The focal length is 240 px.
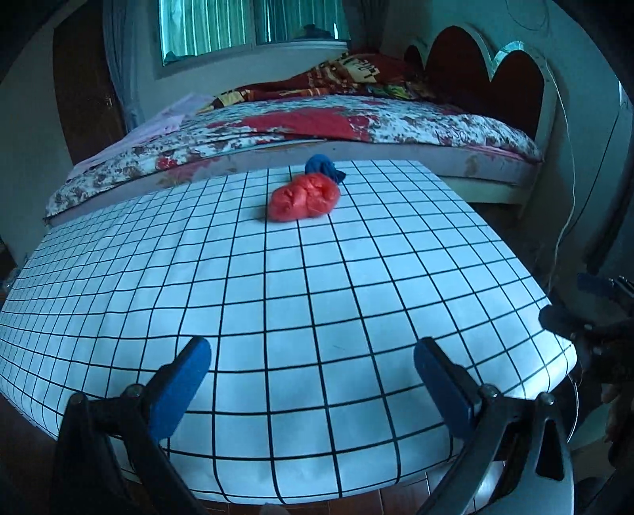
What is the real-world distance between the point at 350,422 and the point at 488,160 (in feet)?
2.72

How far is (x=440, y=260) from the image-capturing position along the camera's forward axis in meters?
0.26

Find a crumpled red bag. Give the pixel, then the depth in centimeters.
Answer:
[304,196], 31.1 centimeters

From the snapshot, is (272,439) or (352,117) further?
(352,117)

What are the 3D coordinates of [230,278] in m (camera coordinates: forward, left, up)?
(0.267, 0.091, -0.010)

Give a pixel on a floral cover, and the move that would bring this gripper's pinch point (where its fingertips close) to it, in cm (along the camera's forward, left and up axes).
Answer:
[357, 123], offset (38.4, -12.0, 40.0)

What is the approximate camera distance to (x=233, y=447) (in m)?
0.14

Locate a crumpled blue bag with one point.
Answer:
[324, 168]

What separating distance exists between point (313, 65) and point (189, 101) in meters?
0.95

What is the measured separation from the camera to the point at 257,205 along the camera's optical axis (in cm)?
37.8

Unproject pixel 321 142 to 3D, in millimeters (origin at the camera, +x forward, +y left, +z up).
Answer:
(514, -30, 301)

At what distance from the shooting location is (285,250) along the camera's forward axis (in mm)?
295

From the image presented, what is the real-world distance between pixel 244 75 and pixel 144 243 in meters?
1.76

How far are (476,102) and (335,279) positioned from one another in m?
1.32

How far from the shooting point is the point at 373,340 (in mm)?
202

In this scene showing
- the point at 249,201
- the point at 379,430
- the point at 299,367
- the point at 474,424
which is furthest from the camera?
the point at 249,201

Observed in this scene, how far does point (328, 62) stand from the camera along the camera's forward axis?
1208 millimetres

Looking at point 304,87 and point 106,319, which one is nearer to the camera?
point 106,319

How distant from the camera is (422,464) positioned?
0.394 feet

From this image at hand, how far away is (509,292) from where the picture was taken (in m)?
0.21

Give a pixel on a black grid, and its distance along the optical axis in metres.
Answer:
[277, 301], 0.241 metres
